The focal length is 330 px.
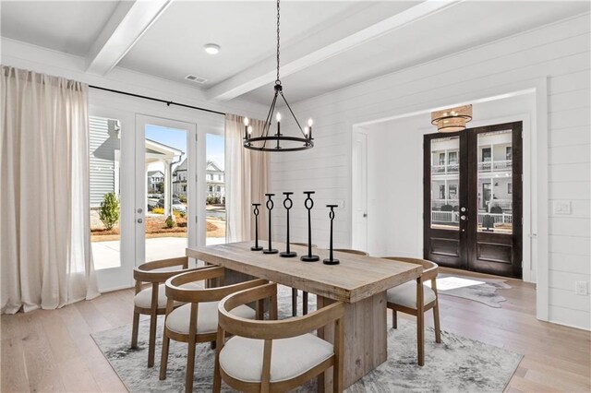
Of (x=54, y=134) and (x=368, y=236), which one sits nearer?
(x=54, y=134)

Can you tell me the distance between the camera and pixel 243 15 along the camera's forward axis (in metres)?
2.90

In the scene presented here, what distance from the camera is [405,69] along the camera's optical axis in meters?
4.07

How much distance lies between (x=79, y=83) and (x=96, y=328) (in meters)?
2.67

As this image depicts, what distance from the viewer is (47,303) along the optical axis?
342 centimetres

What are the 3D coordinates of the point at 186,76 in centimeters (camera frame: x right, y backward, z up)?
(-143, -432, 159)

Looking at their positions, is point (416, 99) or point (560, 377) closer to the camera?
point (560, 377)

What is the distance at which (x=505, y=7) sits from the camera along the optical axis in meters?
2.78

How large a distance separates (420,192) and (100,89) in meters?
5.00

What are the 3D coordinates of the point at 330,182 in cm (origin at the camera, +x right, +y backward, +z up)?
(53, -504, 22)

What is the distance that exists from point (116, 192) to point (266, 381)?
3.51 meters

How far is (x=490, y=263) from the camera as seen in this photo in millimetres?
4930

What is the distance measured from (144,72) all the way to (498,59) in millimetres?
4124

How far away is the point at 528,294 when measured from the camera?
154 inches

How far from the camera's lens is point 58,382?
6.84 feet

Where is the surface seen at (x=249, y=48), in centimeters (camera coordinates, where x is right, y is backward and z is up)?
(-49, -353, 160)

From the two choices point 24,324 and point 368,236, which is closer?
point 24,324

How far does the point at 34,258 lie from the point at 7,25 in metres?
2.28

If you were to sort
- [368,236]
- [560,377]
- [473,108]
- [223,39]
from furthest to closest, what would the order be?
1. [368,236]
2. [473,108]
3. [223,39]
4. [560,377]

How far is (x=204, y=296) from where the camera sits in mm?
1817

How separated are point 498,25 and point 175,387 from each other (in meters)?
3.97

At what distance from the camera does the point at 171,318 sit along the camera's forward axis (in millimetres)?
2014

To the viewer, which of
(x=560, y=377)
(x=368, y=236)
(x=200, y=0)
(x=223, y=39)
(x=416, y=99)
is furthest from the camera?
(x=368, y=236)
